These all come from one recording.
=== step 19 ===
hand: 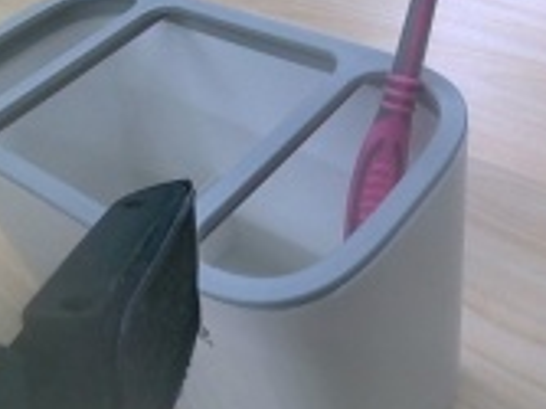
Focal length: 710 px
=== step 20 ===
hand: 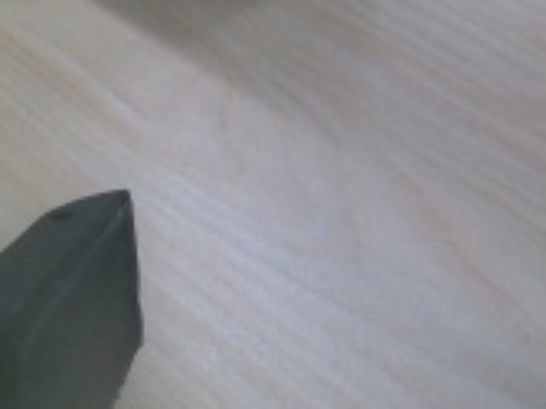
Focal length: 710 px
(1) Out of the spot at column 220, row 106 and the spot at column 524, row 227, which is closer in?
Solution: The spot at column 524, row 227
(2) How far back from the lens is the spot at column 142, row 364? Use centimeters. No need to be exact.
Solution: 16 centimetres
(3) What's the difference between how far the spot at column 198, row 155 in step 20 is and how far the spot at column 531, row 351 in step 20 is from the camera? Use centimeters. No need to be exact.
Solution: 4 centimetres
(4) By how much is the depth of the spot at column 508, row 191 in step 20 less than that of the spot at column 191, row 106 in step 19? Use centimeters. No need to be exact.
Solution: 9 centimetres
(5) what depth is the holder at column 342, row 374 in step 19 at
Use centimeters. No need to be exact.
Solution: 15 centimetres
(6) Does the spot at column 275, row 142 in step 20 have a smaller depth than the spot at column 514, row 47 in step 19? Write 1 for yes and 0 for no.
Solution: 1
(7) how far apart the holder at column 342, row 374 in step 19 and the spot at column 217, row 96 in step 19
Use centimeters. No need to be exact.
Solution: 11 centimetres
